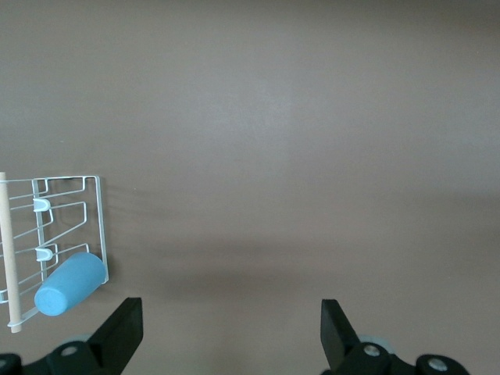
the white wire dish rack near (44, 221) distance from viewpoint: 627 mm
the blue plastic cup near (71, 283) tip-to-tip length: 137 mm
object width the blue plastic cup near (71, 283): 74 mm
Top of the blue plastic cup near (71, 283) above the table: 156 mm
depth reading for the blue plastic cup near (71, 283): 513 mm
